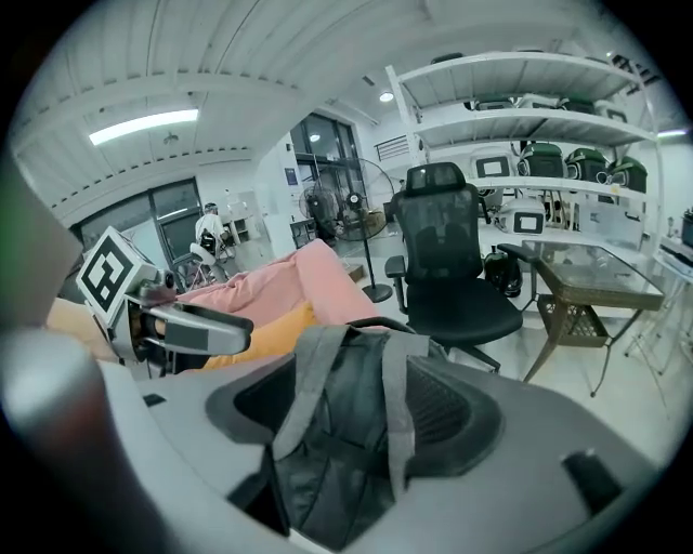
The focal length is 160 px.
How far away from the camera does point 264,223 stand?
9.623ft

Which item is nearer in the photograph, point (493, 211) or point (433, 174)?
point (433, 174)

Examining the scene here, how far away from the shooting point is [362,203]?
151.5 centimetres

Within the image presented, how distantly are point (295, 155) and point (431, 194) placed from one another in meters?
4.580

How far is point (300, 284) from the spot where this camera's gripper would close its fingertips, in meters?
0.440

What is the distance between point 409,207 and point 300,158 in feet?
15.343

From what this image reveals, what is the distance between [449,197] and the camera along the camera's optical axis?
0.806 m

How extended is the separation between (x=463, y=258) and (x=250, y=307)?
1.077 meters

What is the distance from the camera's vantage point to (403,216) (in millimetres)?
912

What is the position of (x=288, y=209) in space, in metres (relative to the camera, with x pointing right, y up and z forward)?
(-1.498, 1.650, 3.732)

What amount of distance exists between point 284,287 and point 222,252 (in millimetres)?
2237

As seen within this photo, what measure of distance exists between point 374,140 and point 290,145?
15.615 ft

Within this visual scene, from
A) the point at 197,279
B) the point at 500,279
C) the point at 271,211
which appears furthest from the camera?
the point at 271,211

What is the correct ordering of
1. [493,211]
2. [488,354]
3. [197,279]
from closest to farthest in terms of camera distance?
[488,354] → [493,211] → [197,279]

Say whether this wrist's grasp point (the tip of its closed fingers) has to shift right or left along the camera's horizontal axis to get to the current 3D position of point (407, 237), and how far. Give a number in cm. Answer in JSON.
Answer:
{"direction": "right", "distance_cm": 35.4}

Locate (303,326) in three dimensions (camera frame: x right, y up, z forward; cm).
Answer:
(-12.2, -13.5, 42.0)

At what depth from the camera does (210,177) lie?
7.594 ft

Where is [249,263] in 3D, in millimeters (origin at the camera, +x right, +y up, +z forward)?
(-1866, 238, 2780)

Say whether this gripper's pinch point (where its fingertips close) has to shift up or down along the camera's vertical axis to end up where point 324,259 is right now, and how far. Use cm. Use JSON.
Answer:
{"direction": "up", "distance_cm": 10.7}

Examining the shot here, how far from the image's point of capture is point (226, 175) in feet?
8.352

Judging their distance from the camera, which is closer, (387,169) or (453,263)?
(453,263)

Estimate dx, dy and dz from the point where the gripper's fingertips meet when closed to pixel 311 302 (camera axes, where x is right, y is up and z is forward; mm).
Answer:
(-105, -24, 363)

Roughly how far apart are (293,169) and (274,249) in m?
2.320

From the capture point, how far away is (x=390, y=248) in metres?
2.809

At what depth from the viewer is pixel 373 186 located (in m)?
1.531

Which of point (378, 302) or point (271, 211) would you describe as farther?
point (271, 211)

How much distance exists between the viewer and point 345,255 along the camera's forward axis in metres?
3.103
